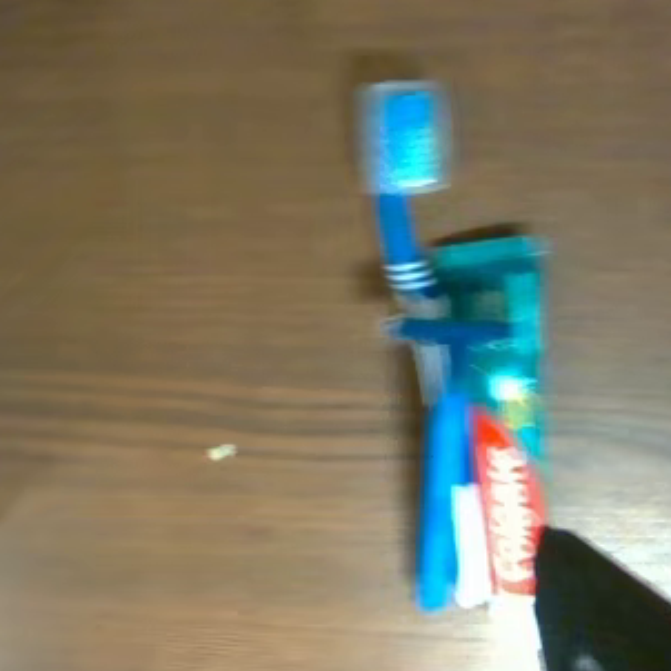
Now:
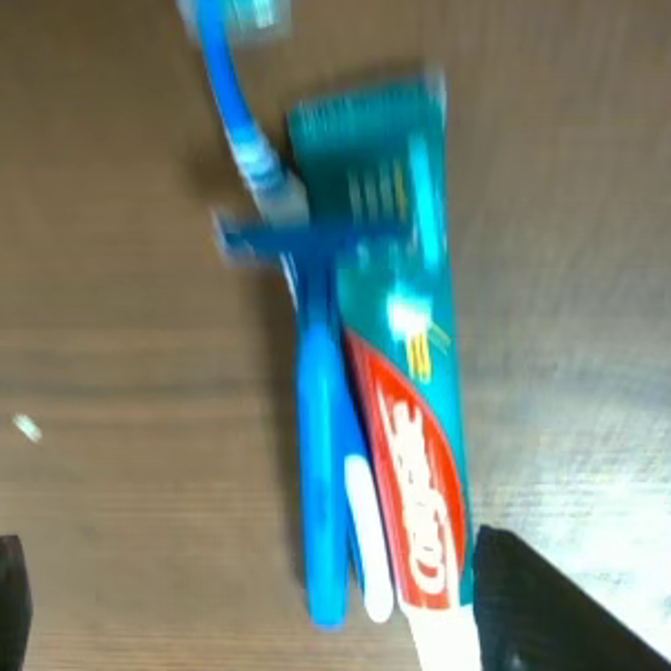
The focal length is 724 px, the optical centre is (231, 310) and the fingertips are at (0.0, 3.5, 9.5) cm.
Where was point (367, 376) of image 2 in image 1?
[479, 429]
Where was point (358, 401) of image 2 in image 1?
[471, 446]
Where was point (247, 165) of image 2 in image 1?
[407, 282]
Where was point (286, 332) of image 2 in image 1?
[420, 396]
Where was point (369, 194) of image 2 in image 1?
[490, 306]
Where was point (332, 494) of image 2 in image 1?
[446, 510]
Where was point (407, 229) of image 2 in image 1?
[520, 332]
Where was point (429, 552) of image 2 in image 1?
[518, 553]
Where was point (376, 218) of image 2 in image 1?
[495, 323]
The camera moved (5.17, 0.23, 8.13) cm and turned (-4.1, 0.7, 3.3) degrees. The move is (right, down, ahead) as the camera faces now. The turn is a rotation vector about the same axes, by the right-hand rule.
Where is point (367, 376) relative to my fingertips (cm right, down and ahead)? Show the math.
In image 1: (479, 429)
Lens distortion: small
Without the rotation = (479, 429) rotated by (4.1, -0.7, -3.3) degrees = (472, 362)
Shift in x = 472 - 367 = 105 px
Pixels from centre = 472 - 231 = 241 px
Depth = (focal length * move right - pixels from centre * move ahead) / shift = (724 * 5.17 - 241 * 8.13) / 105 = (3743.08 - 1959.33) / 105 = 1783.75 / 105 = 17.0 cm
Right of the camera = (x - centre x) * depth / focal length = (367 - 231) * 17.0 / 724 = 3.2 cm
Down from the camera = (y - centre y) * depth / focal length = (376 - 310) * 17.0 / 724 = 1.5 cm
From the fingertips = (right, down, depth) - fingertips = (3.2, 1.5, 17.0) - (0.0, 3.5, 9.5) = (3.2, -2.0, 7.5) cm
Between the fingers? no
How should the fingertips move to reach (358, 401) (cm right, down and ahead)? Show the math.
In image 1: (471, 446)
Lens distortion: small
Without the rotation = (471, 446) rotated by (4.1, -0.7, -3.3) degrees = (465, 379)
Shift in x = 465 - 358 = 107 px
Pixels from centre = 465 - 231 = 234 px
Depth = (focal length * move right - pixels from centre * move ahead) / shift = (724 * 5.17 - 234 * 8.13) / 107 = (3743.08 - 1902.42) / 107 = 1840.66 / 107 = 17.2 cm
Right of the camera = (x - centre x) * depth / focal length = (358 - 231) * 17.2 / 724 = 3.0 cm
Down from the camera = (y - centre y) * depth / focal length = (401 - 310) * 17.2 / 724 = 2.2 cm
From the fingertips = (right, down, depth) - fingertips = (3.0, 2.2, 17.2) - (0.0, 3.5, 9.5) = (3.0, -1.3, 7.7) cm
Between the fingers? no
